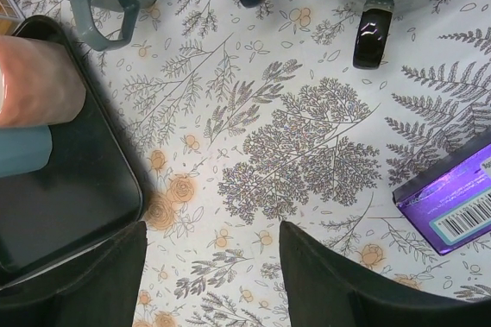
Suppose the picture is reflected across a vertical line. Would the handle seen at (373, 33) then sit to the left or right of the pink ceramic mug?
left
Would you agree or disagree with calling it a mistake to say the handle is left of the gripper from the camera's view?
agree
With sorted(objs, key=lambda o: o.x), would the pink ceramic mug appear before or after a detection at the image's centre column?
before
First claim: the handle is not nearer the camera than the pink ceramic mug. Second claim: the pink ceramic mug is not nearer the camera than the handle. Which is mistaken, the second claim or the first claim?
the first claim
